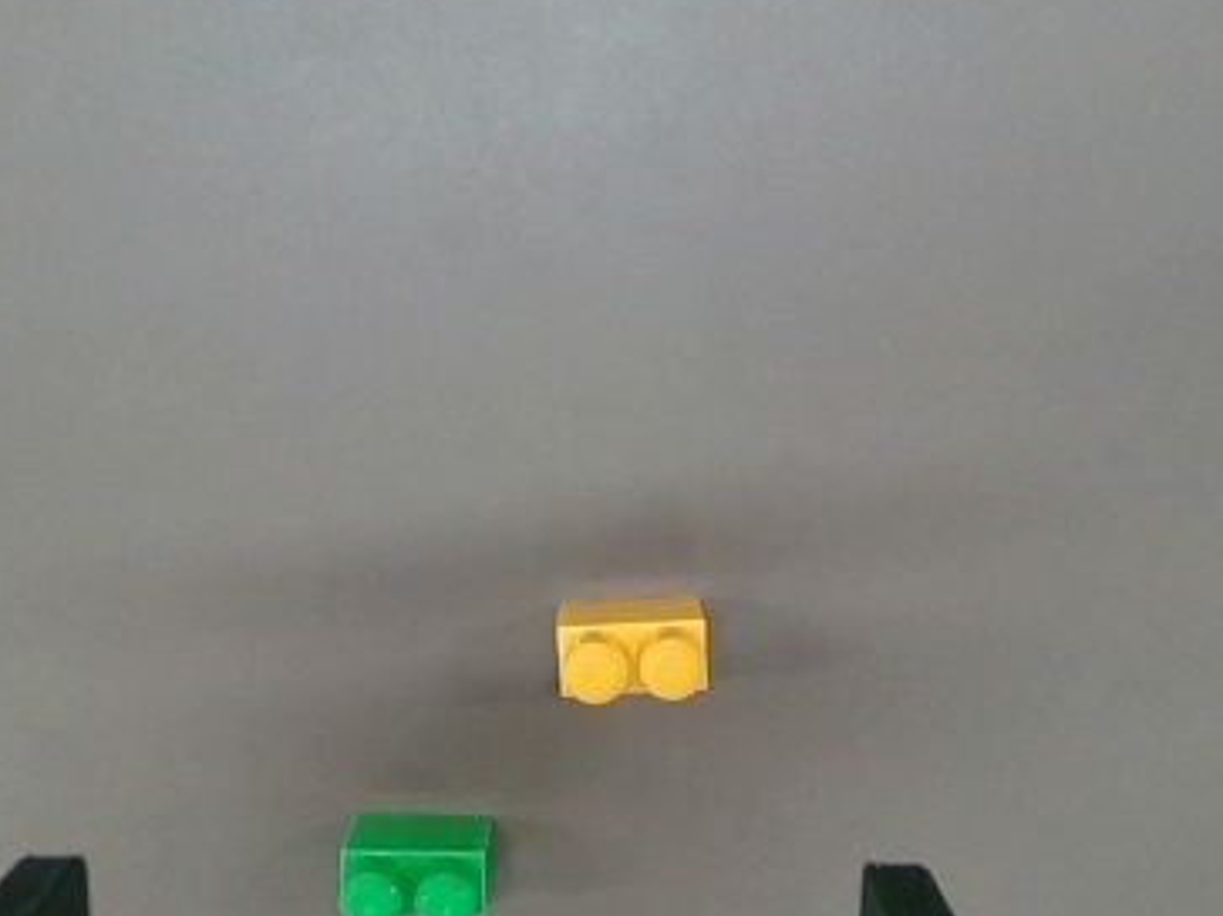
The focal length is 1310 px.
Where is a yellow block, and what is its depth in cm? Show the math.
Pixel: (631, 644)
Edge pixels: (561, 653), (705, 646)
Size in the image = √((705 - 561)² + (653 - 646)²) = 144 px
Actual size ≈ 6.1 cm
Depth = focal length × actual size / size in the image = 1310 × 6.1 / 144 = 55.5 cm
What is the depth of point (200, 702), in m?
0.592
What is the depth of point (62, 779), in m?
0.597
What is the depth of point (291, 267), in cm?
56.3
